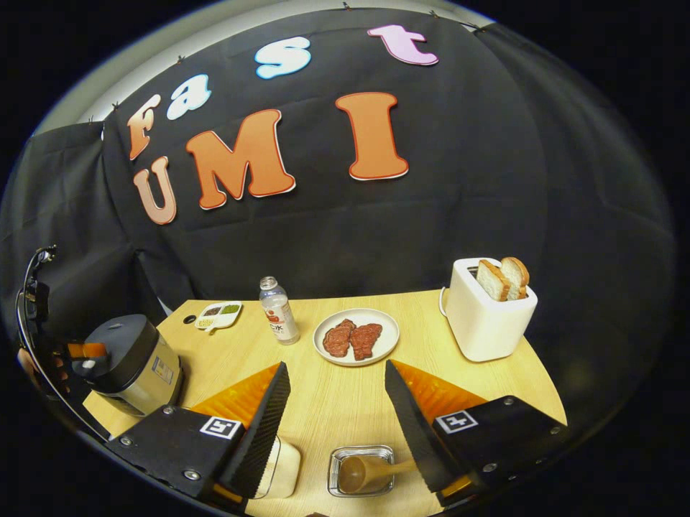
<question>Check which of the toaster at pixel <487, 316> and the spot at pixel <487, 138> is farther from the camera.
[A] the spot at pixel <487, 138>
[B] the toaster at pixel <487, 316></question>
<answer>[A] the spot at pixel <487, 138></answer>
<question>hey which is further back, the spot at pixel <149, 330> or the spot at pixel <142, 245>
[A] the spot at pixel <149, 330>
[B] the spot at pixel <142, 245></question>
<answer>[B] the spot at pixel <142, 245></answer>
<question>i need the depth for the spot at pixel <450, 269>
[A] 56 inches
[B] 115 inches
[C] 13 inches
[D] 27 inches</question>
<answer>[D] 27 inches</answer>
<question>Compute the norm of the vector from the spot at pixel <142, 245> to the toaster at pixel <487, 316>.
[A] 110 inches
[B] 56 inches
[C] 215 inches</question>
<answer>[B] 56 inches</answer>
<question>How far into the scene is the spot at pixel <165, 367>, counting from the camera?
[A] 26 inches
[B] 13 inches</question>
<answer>[B] 13 inches</answer>
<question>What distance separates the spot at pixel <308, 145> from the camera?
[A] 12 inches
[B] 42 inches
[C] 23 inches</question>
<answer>[C] 23 inches</answer>
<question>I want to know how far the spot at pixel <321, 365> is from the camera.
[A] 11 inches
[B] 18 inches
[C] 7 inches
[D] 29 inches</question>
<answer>[B] 18 inches</answer>
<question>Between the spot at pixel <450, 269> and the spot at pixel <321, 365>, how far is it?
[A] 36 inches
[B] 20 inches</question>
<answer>[B] 20 inches</answer>
